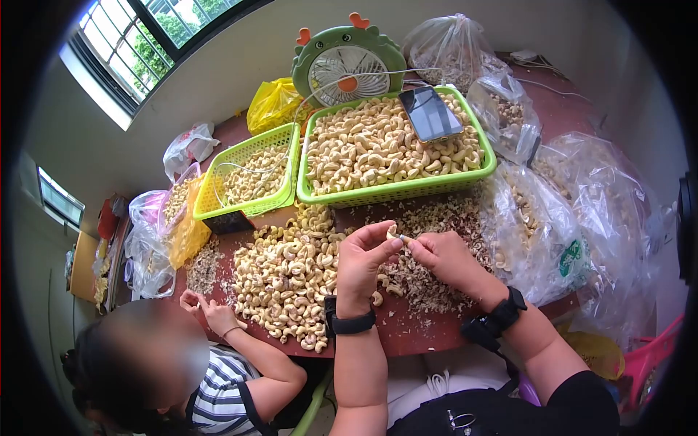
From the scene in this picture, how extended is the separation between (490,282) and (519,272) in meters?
0.087

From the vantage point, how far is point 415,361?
1.386 feet

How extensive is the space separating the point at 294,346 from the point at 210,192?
19.67 inches

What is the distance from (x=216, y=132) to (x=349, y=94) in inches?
30.57

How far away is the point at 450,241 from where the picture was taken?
27.6cm

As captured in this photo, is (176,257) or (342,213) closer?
(342,213)

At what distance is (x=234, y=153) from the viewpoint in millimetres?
586

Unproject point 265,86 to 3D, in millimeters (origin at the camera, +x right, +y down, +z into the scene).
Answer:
(-280, -445, 556)

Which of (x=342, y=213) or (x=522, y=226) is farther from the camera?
(x=342, y=213)

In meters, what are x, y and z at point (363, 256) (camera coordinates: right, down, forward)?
(0.010, 0.035, 0.284)

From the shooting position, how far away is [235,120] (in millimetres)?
852

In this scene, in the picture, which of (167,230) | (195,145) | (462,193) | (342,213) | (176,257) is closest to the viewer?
(462,193)

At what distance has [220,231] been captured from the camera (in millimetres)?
559

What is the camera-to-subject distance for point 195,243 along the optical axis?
521 mm

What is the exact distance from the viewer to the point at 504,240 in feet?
0.980

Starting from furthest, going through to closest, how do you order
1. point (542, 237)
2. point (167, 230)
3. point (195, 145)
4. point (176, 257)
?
point (195, 145) > point (167, 230) > point (176, 257) > point (542, 237)

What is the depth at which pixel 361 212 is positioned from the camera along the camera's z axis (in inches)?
17.41

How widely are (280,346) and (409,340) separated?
244 mm

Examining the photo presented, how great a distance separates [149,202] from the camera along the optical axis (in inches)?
27.28

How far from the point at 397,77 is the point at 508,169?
31.0 cm

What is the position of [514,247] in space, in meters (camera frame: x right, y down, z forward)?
(0.259, 0.030, 0.296)

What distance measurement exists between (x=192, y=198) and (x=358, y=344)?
60.5 centimetres

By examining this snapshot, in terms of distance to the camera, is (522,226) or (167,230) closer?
(522,226)
